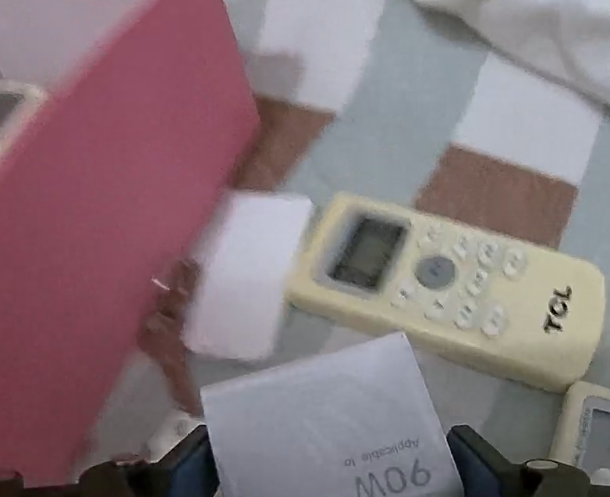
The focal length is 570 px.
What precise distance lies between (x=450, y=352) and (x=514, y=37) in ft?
0.526

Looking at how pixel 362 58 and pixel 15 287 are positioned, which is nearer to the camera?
pixel 15 287

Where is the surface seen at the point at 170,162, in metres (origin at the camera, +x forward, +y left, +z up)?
(0.245, 0.058, 0.037)

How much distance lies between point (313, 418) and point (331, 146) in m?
0.193

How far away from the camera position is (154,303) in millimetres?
249

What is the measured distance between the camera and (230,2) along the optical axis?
0.342 meters

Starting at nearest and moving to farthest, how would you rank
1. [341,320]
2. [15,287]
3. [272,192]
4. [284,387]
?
[284,387] → [15,287] → [341,320] → [272,192]

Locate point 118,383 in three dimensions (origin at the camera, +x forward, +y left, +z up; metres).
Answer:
(0.229, 0.078, -0.055)

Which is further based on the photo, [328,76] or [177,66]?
[328,76]

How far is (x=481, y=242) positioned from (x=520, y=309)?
0.109 feet

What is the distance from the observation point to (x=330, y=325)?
22.8 cm

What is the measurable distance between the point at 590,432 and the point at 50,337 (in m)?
0.196

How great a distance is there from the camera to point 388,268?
8.81 inches

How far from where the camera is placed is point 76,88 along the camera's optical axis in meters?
0.187

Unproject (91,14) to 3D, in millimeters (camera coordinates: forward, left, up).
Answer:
(280, 114, 127)

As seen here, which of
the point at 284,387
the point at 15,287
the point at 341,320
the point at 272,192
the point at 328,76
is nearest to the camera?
the point at 284,387

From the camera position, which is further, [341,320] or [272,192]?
[272,192]

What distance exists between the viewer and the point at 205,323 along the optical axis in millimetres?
238

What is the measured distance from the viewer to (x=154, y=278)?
0.823 ft

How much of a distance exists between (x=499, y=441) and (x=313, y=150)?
16.7cm

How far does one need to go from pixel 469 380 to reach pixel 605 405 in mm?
51

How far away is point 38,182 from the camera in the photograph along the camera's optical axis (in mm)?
183

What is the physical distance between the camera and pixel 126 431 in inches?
8.47
